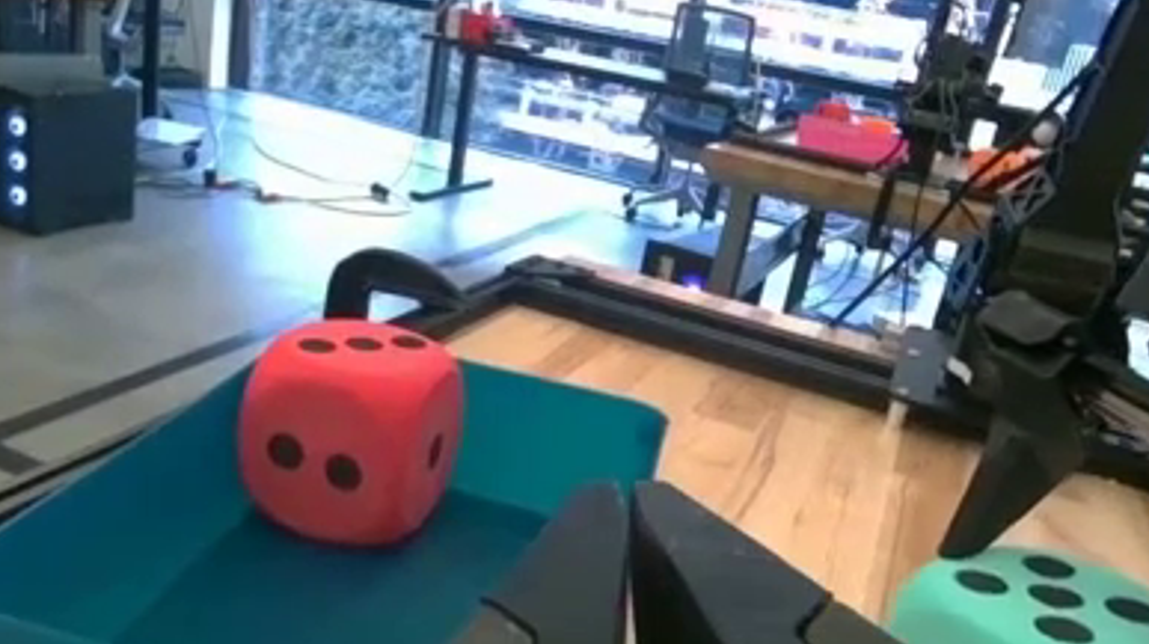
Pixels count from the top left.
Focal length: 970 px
Am I right that the red die at (351,396) is wider than 2 inches? Yes or no?
=> yes
How far are the red die at (351,396) and the turquoise die at (1025,618) from each other?
=> roughly 10.2 inches
